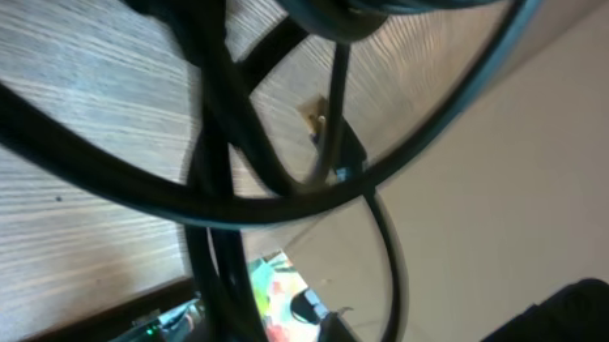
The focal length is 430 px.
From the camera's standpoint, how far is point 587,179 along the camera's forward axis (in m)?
0.742

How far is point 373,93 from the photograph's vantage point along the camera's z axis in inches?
13.55

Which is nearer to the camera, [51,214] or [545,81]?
[51,214]

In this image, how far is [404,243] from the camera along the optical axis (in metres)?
0.836

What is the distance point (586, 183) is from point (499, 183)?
0.428 feet

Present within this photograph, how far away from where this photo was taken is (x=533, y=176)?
0.767m

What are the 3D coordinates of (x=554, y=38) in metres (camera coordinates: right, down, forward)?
(0.417, -0.221, 0.739)

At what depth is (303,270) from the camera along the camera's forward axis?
0.936m

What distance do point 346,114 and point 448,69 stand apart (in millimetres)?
159

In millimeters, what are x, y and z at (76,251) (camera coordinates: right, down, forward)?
(-130, 46, 231)

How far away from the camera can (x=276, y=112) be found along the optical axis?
256mm

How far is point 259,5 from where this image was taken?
15.6cm

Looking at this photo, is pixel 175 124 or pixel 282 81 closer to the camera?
pixel 175 124

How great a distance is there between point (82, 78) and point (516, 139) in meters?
0.792

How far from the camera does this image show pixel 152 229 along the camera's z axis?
282 mm

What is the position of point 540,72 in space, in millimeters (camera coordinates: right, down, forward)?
(414, -174, 777)

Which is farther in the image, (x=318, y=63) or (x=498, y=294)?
(x=498, y=294)

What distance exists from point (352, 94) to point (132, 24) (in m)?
0.210

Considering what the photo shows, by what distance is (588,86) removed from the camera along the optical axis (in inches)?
29.60

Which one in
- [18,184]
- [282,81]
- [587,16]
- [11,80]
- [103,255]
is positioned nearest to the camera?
[11,80]

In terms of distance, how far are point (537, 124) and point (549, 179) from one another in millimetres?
98

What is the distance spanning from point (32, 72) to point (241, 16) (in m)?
0.073

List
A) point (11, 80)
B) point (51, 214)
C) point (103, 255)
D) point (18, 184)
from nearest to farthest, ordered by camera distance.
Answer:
1. point (11, 80)
2. point (18, 184)
3. point (51, 214)
4. point (103, 255)
